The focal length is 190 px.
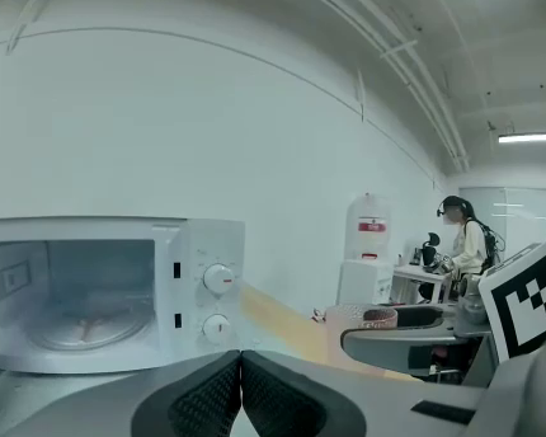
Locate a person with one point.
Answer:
[461, 234]

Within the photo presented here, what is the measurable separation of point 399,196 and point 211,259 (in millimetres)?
2456

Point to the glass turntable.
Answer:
(83, 329)

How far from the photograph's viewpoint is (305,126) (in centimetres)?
131.4

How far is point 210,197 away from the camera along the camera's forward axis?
0.906m

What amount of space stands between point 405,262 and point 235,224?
8.499ft

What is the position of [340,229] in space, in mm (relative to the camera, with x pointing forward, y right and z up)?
(1439, 508, -71)

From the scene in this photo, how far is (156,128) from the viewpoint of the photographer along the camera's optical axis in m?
0.781

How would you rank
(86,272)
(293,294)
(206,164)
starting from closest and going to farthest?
(86,272) → (206,164) → (293,294)

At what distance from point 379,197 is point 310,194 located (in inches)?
21.87

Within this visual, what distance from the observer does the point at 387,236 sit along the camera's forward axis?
53.39 inches

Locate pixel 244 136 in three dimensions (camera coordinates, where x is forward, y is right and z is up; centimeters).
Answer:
(103.9, -14.5, 45.3)

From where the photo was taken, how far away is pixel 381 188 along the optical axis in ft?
6.107

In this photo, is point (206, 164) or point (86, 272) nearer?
point (86, 272)

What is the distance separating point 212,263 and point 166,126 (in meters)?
0.870

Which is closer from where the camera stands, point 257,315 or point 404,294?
point 257,315

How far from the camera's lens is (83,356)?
0.142 meters

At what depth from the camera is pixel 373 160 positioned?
1.815 metres

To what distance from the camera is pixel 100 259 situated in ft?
1.189
